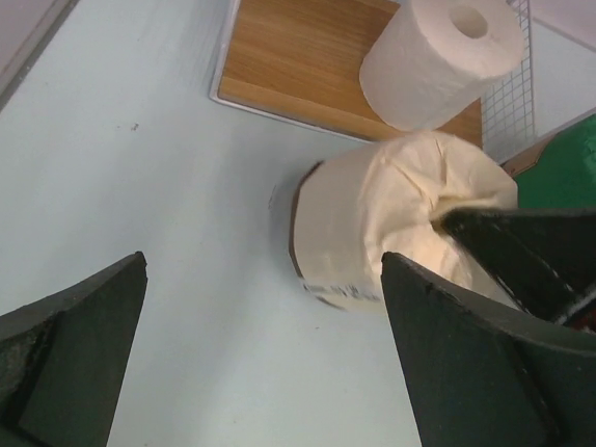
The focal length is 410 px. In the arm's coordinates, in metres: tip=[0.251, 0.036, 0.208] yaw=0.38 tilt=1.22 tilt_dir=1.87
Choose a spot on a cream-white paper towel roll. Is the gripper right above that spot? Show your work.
Cream-white paper towel roll: pixel (452, 41)
Spot straight below the gripper: (211, 308)
Error right in the picture: about 0.178 m
Error up in the picture: about 0.207 m
Picture right, in the arm's axes = (cos(yaw), sin(yaw)) = (cos(0.38), sin(0.38)) = (0.929, 0.371)
Picture up, in the arm's axes = (-sin(yaw), cos(yaw)) = (-0.371, 0.929)
Move = error right * picture right + error up * picture up = 0.178 * (0.929, 0.371) + 0.207 * (-0.371, 0.929) = (0.089, 0.258) m
New position = tip + move = (0.251, 0.036) + (0.089, 0.258) = (0.340, 0.294) m
Length of the move = sqrt(0.089^2 + 0.258^2) = 0.273 m
Lined up (within 0.02 m)? 0.273 >= 0.02, so no
